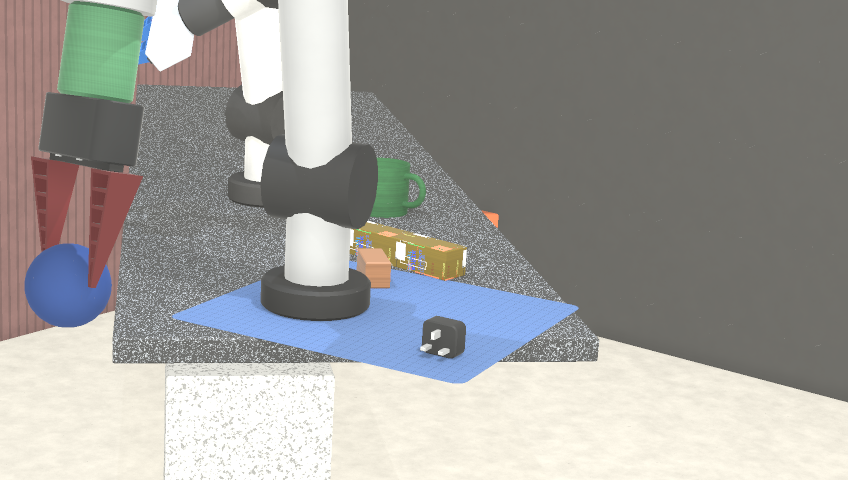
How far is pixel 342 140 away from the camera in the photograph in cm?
161.5

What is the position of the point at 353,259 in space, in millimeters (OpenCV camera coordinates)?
(-95, 26, 1912)

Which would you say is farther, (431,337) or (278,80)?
(278,80)

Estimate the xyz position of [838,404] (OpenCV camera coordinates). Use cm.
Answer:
(122.3, 48.5, 419.7)

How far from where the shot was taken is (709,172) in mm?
4360

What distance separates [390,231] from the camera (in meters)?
1.911

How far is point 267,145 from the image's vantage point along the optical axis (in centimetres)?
217.1

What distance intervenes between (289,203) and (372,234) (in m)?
0.287

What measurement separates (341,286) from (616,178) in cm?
299.2

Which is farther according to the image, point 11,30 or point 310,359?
point 11,30

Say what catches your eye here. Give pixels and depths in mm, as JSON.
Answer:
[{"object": "box", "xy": [412, 250], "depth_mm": 1862}, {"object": "plug", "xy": [443, 337], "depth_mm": 1538}]

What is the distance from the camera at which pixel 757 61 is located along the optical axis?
13.808ft

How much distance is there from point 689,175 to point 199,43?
1.666 m

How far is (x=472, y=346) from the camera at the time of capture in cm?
158.6

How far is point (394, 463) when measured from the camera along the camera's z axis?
358.4 cm

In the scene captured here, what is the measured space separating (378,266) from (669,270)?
9.335 ft

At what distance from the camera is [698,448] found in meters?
3.800

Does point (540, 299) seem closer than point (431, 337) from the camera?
No
